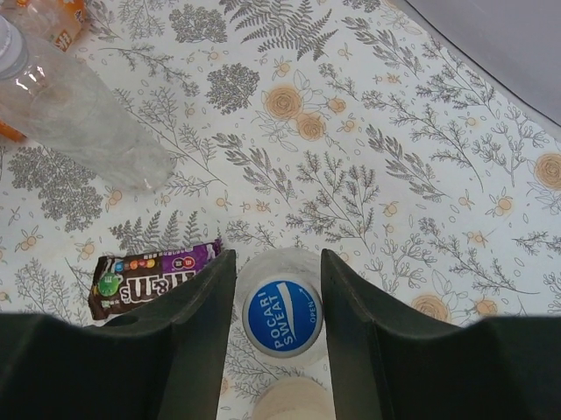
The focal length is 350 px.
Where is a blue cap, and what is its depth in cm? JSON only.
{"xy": [283, 314], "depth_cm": 12.5}
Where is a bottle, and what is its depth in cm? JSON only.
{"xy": [55, 101], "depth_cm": 19.6}
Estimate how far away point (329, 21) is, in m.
0.393
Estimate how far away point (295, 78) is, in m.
0.378
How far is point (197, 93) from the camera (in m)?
0.376
